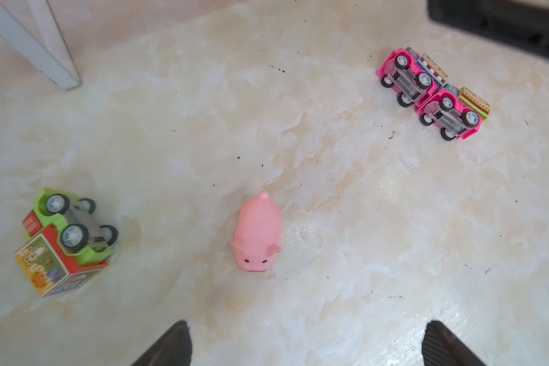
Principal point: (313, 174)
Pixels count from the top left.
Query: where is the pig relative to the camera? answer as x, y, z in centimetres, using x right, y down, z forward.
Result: (-3.3, 3.7, 18.0)
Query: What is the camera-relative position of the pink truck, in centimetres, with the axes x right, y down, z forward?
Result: (11.3, -4.9, 22.5)
